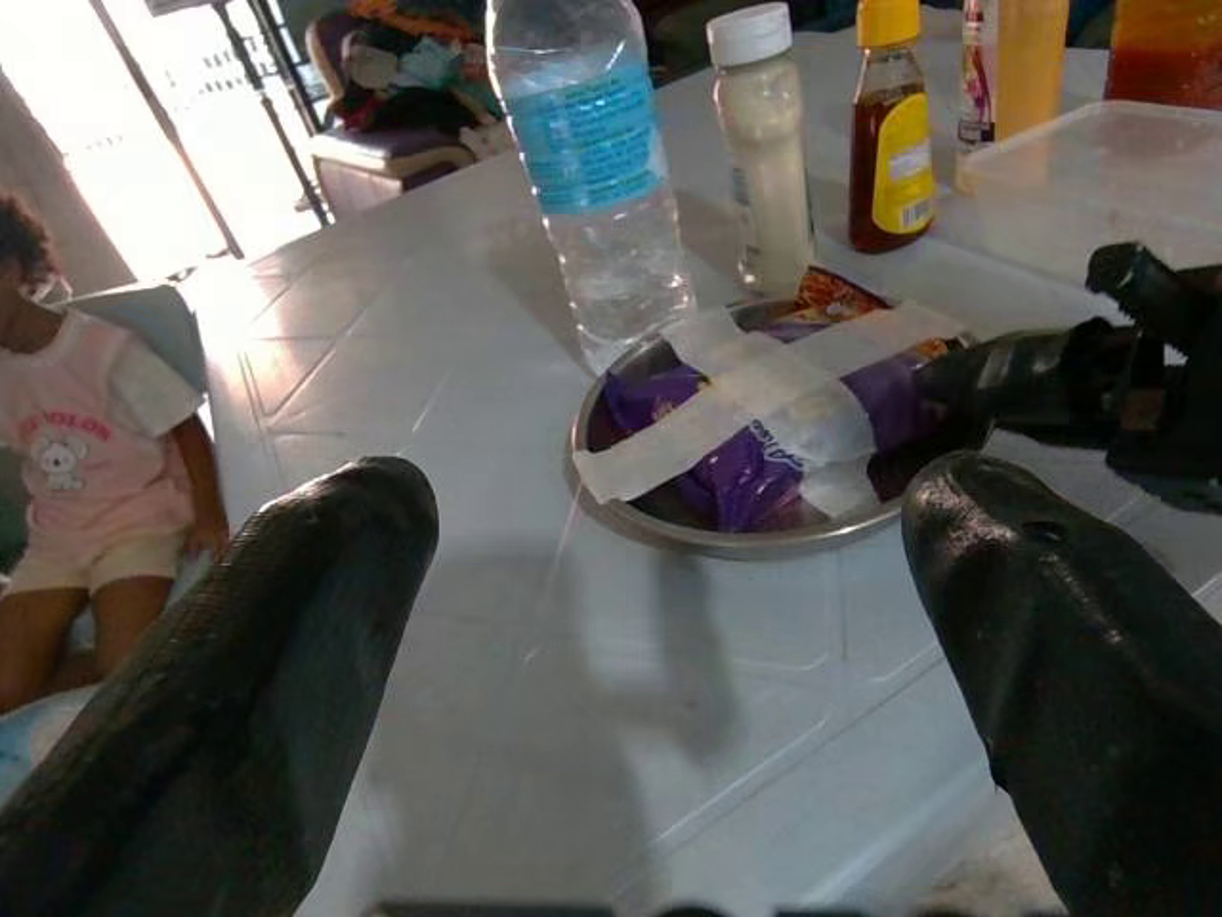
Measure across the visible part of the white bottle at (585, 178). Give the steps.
Real span ≈ 5.9 cm
Opposite edges: (534, 188), (665, 163)
Span in the image = √((665 − 534)² + (188 − 163)²) = 133 px
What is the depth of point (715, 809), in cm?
21.6
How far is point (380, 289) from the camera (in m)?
0.59
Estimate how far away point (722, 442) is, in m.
0.29
